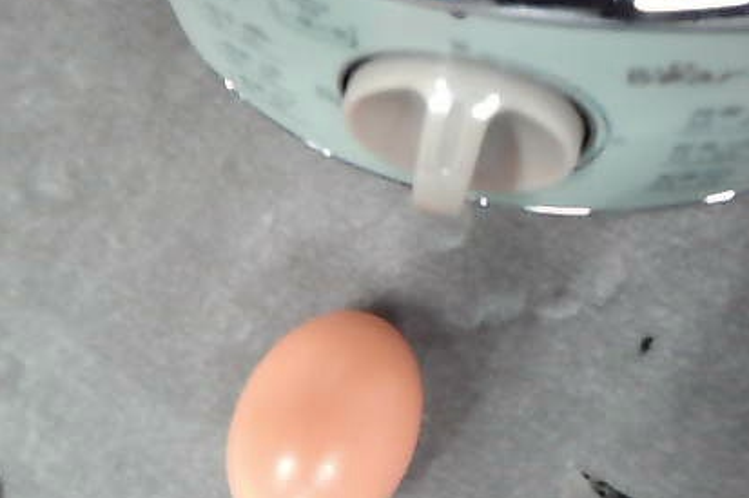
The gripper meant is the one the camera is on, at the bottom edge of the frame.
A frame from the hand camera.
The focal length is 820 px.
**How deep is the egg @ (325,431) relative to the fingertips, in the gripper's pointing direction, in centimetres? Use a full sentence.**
Projected onto the approach axis, the distance from the fingertips to the egg @ (325,431) comes to 4.6 cm.

